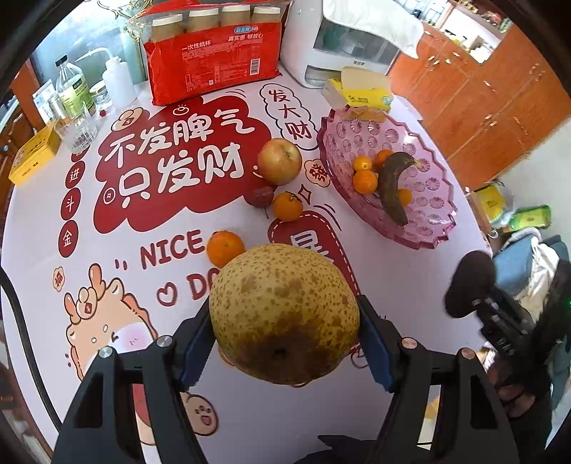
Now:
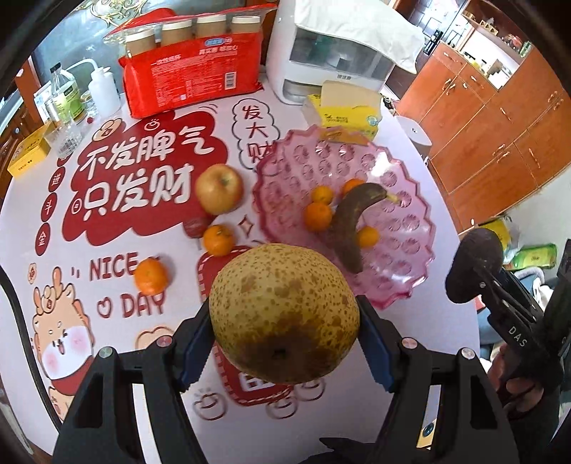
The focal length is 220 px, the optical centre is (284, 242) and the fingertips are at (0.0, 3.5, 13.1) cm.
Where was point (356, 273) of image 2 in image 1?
[403, 225]
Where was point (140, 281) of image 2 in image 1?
[215, 255]
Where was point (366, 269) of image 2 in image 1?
[409, 222]
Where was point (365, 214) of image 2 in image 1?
[399, 178]
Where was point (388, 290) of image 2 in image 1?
[431, 235]
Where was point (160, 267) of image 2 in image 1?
[236, 237]
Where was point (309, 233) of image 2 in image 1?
[360, 196]
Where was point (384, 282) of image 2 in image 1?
[425, 230]
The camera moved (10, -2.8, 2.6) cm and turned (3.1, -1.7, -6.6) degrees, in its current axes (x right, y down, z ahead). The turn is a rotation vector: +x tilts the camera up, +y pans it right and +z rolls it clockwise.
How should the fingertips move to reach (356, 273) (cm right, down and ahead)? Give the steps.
In image 1: (403, 225)
Lens distortion: too large to triangulate
Depth ≈ 27.5 cm
Right of the camera ≈ 9.4 cm
Down from the camera ≈ 4.0 cm
From the fingertips = (right, down, depth) - fingertips = (9.4, 4.0, 27.5) - (0.0, 3.5, 13.1) = (9.4, 0.5, 14.4) cm
If I closed now, would that point be between the fingertips? no
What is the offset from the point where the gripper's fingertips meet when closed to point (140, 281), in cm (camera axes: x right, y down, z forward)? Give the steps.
In image 1: (215, 255)
Lens distortion: too large to triangulate
Depth ≈ 21.7 cm
Right of the camera ≈ -17.0 cm
Down from the camera ≈ 4.6 cm
From the fingertips = (right, down, depth) - fingertips = (-17.0, 4.6, 21.7) - (0.0, 3.5, 13.1) = (-17.0, 1.1, 8.6) cm
If I closed now, would that point be between the fingertips? no
